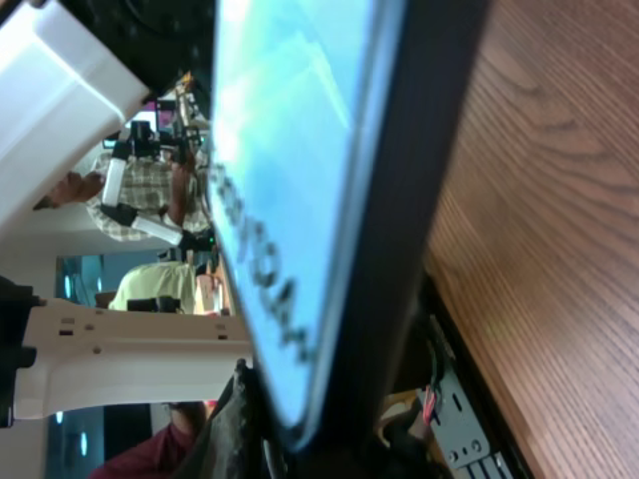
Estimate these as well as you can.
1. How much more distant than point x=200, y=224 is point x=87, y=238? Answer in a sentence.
Point x=87, y=238 is more remote from the camera than point x=200, y=224 by 6 feet.
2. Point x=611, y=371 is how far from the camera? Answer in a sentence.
Point x=611, y=371 lies at roughly 1 foot from the camera.
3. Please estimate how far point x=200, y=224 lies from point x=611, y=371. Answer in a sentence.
Measured in 3D, the distance from point x=200, y=224 to point x=611, y=371 is 6 feet.
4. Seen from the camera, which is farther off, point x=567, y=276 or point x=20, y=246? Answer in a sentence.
Comparing point x=20, y=246 and point x=567, y=276, the more distant object is point x=20, y=246.
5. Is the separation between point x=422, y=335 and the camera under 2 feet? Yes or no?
Yes
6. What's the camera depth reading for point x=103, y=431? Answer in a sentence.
The estimated depth of point x=103, y=431 from the camera is 12 feet.
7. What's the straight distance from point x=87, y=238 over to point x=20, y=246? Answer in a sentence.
The real-world distance between point x=87, y=238 and point x=20, y=246 is approximately 2 feet.
